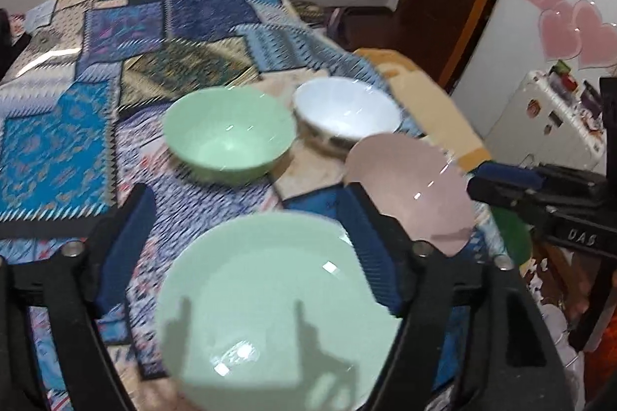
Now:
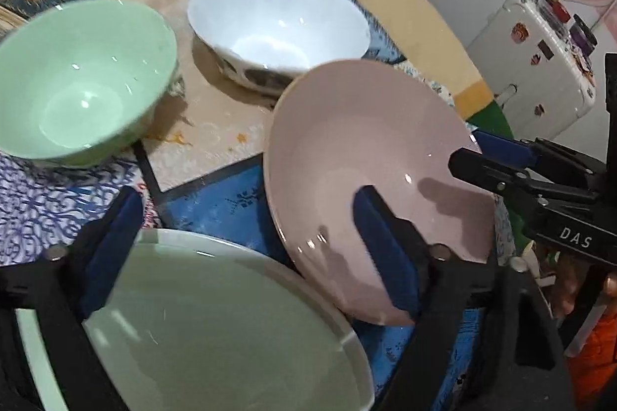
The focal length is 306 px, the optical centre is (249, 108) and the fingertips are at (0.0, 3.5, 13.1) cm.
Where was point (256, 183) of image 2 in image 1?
[335, 198]
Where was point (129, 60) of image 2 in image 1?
[259, 127]
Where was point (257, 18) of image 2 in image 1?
[334, 107]
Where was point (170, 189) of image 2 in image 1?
[288, 198]
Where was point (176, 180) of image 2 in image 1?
[291, 194]
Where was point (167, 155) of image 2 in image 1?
[285, 181]
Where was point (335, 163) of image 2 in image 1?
[380, 190]
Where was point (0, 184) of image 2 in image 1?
[164, 193]
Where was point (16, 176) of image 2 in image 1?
[181, 187]
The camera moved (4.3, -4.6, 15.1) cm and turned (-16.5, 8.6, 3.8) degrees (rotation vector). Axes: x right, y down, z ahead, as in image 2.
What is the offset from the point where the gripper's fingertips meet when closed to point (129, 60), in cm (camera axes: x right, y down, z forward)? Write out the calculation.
Same point in image 1: (259, 127)
Lens distortion: too large to triangulate
Depth by eye ≈ 20.9 cm
Right of the camera ≈ -8.7 cm
Down from the camera ≈ -3.6 cm
From the fingertips = (right, down, depth) - fingertips = (-8.7, -3.6, 20.9) - (0.0, 3.5, 13.1) = (-8.7, -7.1, 7.8) cm
Between the fingers? no
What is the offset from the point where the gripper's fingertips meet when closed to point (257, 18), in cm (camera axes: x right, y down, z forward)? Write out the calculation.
Same point in image 1: (334, 107)
Lens distortion: too large to triangulate
Depth by eye ≈ 27.7 cm
Right of the camera ≈ 0.7 cm
Down from the camera ≈ -8.5 cm
From the fingertips = (right, down, depth) - fingertips = (0.7, -8.5, 27.7) - (0.0, 3.5, 13.1) = (0.7, -12.0, 14.6) cm
Between the fingers? no
